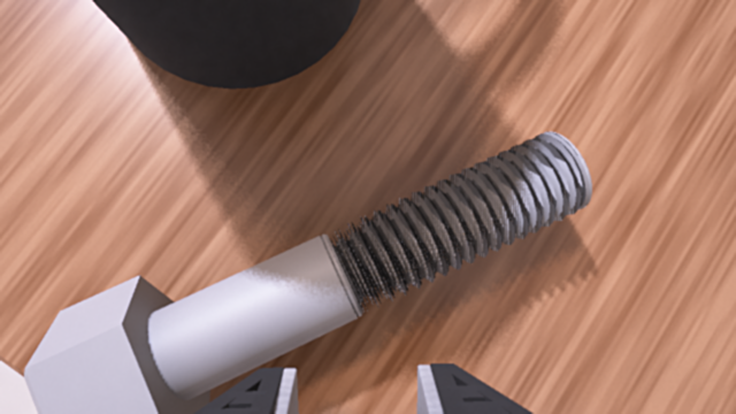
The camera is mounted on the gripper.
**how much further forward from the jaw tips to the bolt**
0.8 cm

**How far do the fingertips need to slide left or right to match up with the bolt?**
Left 1.2 cm

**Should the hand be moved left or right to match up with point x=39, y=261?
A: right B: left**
B

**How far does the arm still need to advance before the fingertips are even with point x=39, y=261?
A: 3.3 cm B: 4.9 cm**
A

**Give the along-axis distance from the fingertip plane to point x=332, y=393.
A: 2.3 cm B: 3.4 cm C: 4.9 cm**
A

